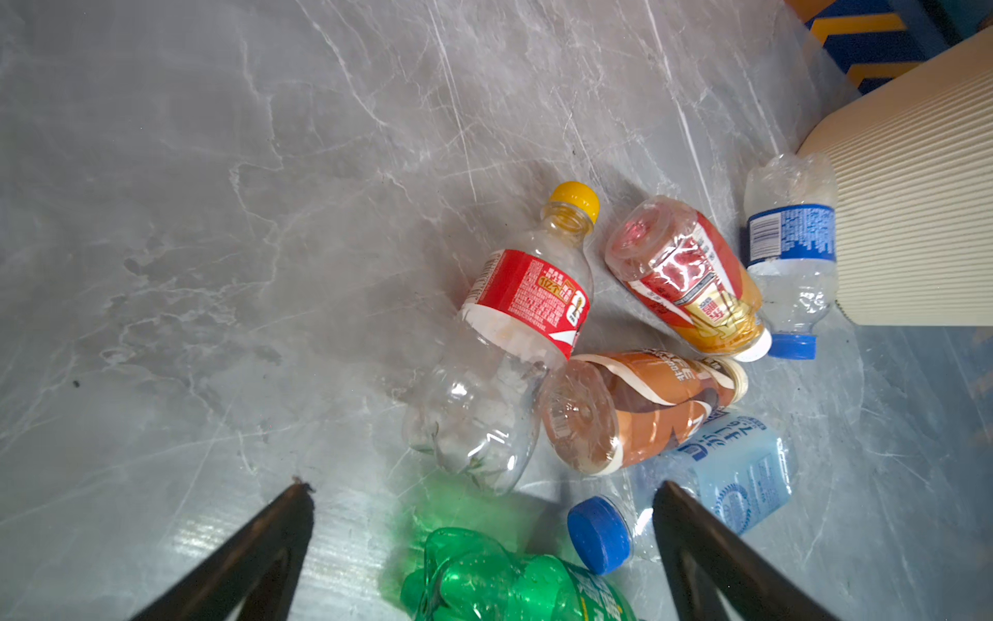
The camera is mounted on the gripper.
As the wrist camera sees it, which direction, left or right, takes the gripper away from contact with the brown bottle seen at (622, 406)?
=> Left.
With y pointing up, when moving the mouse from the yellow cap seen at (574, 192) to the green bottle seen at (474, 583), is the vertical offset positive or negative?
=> Negative.
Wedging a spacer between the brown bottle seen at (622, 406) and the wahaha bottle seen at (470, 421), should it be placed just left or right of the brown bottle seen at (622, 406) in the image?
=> Left.
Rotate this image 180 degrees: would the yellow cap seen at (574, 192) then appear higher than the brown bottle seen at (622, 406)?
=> No.
